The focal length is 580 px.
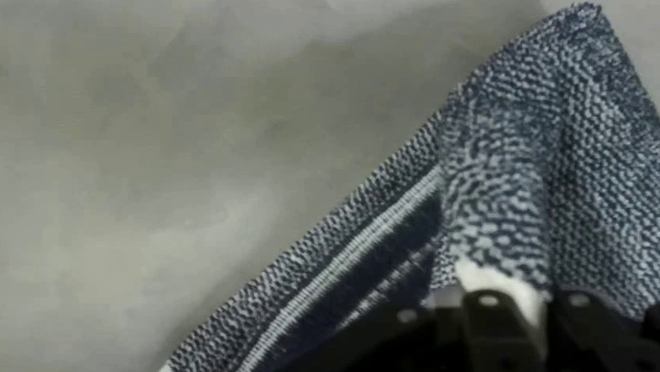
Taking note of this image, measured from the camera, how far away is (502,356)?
0.10 meters

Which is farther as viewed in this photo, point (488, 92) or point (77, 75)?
point (77, 75)

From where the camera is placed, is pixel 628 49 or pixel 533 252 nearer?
pixel 533 252

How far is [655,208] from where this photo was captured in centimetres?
19.1

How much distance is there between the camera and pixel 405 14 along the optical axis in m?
0.26

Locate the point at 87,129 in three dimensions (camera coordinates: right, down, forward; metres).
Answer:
(-0.100, -0.023, 0.258)

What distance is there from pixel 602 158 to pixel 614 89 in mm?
26

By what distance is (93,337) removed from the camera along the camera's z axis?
0.886 feet

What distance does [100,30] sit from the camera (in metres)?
0.25

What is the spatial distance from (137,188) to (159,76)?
49 mm

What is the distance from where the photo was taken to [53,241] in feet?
0.86

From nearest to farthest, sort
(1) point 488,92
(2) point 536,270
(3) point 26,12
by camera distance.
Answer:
1. (2) point 536,270
2. (1) point 488,92
3. (3) point 26,12

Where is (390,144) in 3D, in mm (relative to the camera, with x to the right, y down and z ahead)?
(28, -19, 262)

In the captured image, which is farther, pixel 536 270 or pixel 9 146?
pixel 9 146

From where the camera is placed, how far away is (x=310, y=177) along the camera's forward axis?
26.3cm

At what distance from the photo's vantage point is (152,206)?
0.26 metres

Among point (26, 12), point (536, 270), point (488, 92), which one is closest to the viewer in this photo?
point (536, 270)

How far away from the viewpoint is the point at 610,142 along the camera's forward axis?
0.620 ft

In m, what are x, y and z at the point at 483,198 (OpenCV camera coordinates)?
(0.042, 0.003, 0.153)

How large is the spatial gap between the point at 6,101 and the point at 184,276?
0.329ft

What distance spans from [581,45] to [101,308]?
0.744 feet

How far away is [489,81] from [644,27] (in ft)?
0.43

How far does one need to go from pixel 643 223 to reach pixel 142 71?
20.7cm
